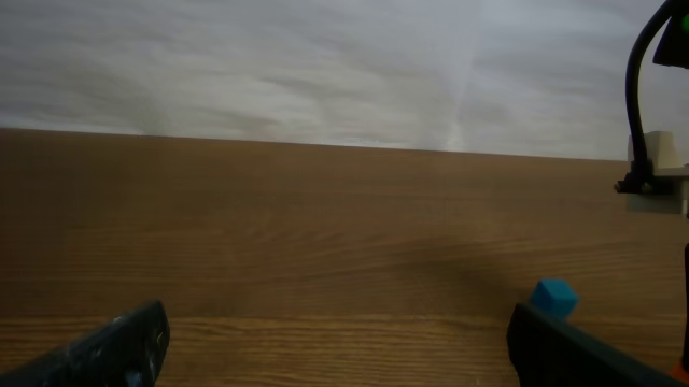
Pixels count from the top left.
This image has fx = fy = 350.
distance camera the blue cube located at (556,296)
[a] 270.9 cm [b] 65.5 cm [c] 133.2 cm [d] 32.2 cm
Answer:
d
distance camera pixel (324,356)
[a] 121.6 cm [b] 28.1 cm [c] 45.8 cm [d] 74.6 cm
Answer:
b
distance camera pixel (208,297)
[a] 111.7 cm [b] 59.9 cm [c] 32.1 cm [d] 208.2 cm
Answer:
c
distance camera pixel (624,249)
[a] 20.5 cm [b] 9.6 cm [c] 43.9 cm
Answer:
c
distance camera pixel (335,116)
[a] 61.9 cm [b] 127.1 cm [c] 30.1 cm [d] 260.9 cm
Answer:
a
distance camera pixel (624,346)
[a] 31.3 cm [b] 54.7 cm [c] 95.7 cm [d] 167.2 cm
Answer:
a
